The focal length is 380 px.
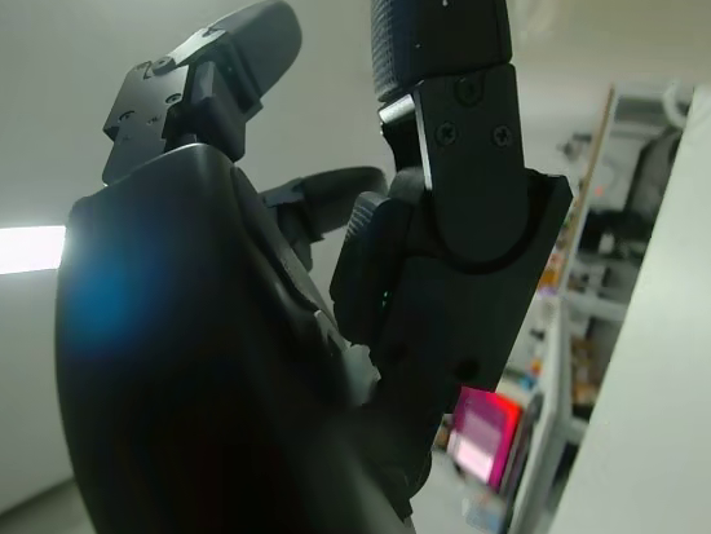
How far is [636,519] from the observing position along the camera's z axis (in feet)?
0.983

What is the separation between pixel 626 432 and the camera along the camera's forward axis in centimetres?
38.6

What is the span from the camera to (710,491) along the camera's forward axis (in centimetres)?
21.1

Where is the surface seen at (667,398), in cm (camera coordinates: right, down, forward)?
(24.9, 10.5, 31.0)

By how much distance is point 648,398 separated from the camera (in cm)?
35.4

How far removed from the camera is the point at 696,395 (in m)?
0.263

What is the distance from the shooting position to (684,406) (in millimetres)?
276

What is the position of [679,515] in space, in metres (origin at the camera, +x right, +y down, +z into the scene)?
(0.199, 0.152, 0.237)

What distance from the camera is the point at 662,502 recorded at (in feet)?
0.875

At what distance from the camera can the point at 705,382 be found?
0.256 meters

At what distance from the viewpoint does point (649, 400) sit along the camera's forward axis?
0.349 m
